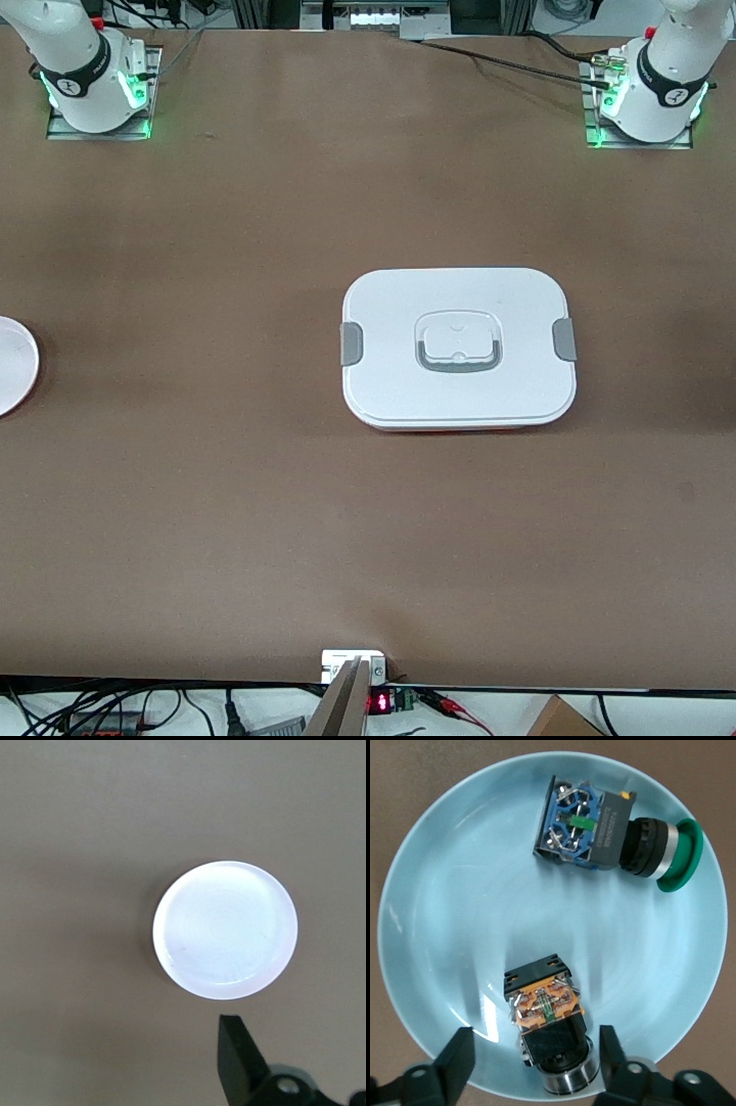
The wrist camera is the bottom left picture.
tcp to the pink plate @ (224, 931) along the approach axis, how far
15.1 inches forward.
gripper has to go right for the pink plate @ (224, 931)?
Yes
